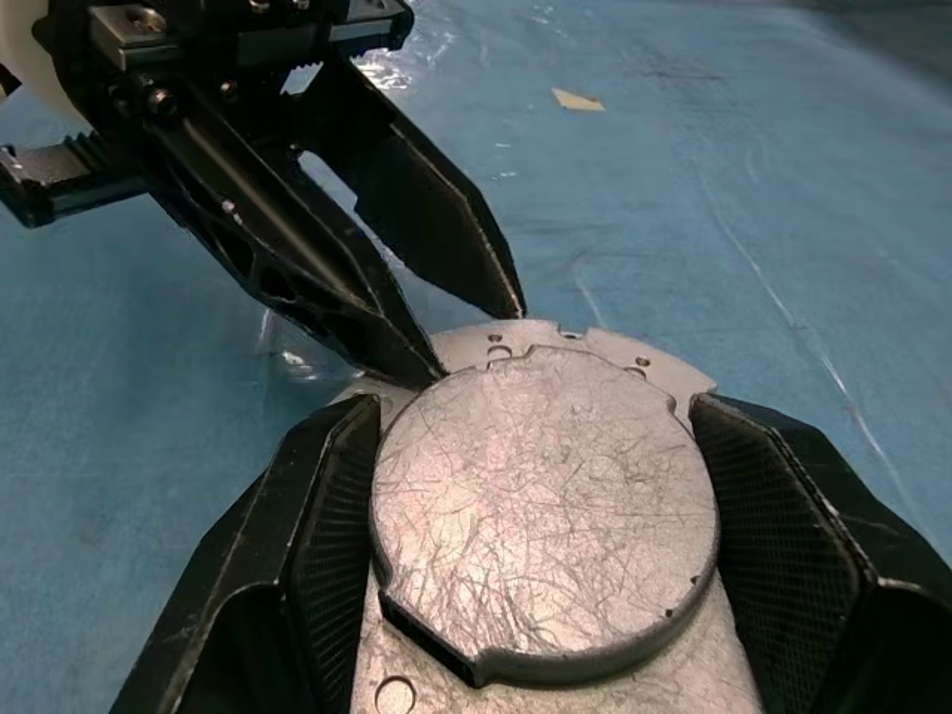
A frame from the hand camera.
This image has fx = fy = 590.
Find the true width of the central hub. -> 4.7 cm
